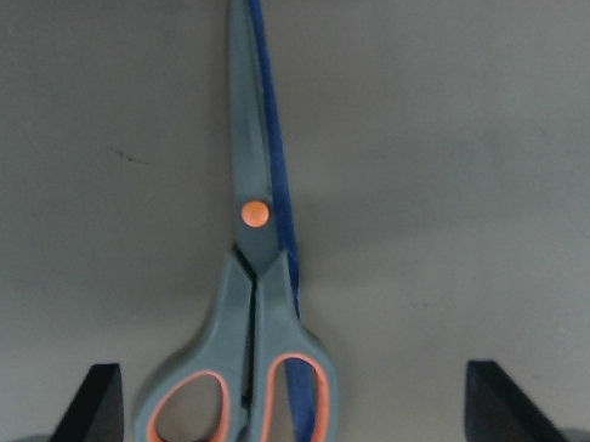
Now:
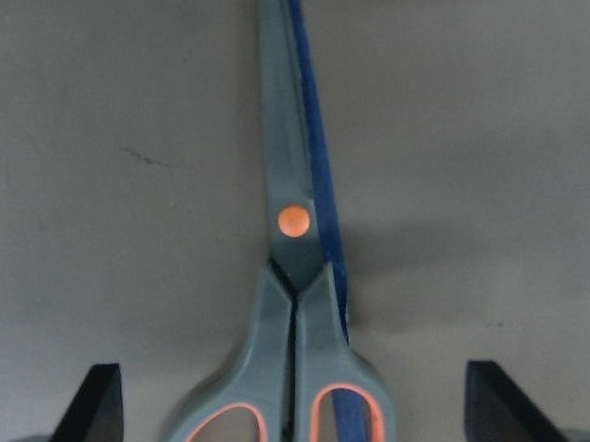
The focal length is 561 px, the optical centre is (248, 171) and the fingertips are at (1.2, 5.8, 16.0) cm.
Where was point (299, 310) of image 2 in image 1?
[258, 290]
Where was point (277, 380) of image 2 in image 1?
[238, 352]
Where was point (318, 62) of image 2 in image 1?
[278, 79]
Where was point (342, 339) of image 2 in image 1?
[294, 315]
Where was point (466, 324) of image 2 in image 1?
[396, 301]
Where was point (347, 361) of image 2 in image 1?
[298, 334]
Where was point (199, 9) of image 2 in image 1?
[178, 30]
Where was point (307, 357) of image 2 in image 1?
[265, 331]
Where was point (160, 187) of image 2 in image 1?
[140, 182]
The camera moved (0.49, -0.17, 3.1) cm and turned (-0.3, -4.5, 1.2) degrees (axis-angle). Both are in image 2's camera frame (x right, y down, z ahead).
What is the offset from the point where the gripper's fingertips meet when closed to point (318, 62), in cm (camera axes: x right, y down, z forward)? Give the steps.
In image 1: (278, 79)
Lens distortion: small
Without the rotation = (278, 79) rotated by (0.3, 4.5, -1.2) degrees = (321, 74)
Disparity in y = 74 - 62 = 12 px
Pixels from centre = 74 - 171 = -97 px
Depth = (focal length × move down - pixels from centre × move ahead) / disparity = (561 × (-0.17) - (-97) × 3.1) / 12 = (-95.37 - (-300.7)) / 12 = 205.33 / 12 = 17.1 cm
Right of the camera = (x - centre x) × depth / focal length = (318 - 248) × 17.1 / 561 = 2.1 cm
Down from the camera = (y - centre y) × depth / focal length = (62 - 171) × 17.1 / 561 = -3.3 cm
Offset = (right, down, depth) - fingertips = (2.1, -3.3, 17.1) - (1.2, 5.8, 16.0) = (0.9, -9.1, 1.1) cm
Between the fingers? no
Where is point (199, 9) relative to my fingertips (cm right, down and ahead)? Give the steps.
In image 1: (178, 30)
Lens distortion: small
Without the rotation = (178, 30) rotated by (0.3, 4.5, -1.2) degrees = (219, 29)
Disparity in x = 219 - 199 = 20 px
Pixels from centre = 219 - 248 = -29 px
Depth = (focal length × move right - pixels from centre × move ahead) / disparity = (561 × 0.49 - (-29) × 3.1) / 20 = (274.89 - (-89.9)) / 20 = 364.79 / 20 = 18.2 cm
Right of the camera = (x - centre x) × depth / focal length = (199 - 248) × 18.2 / 561 = -1.6 cm
Down from the camera = (y - centre y) × depth / focal length = (9 - 171) × 18.2 / 561 = -5.3 cm
Offset = (right, down, depth) - fingertips = (-1.6, -5.3, 18.2) - (1.2, 5.8, 16.0) = (-2.8, -11.1, 2.2) cm
Between the fingers? no
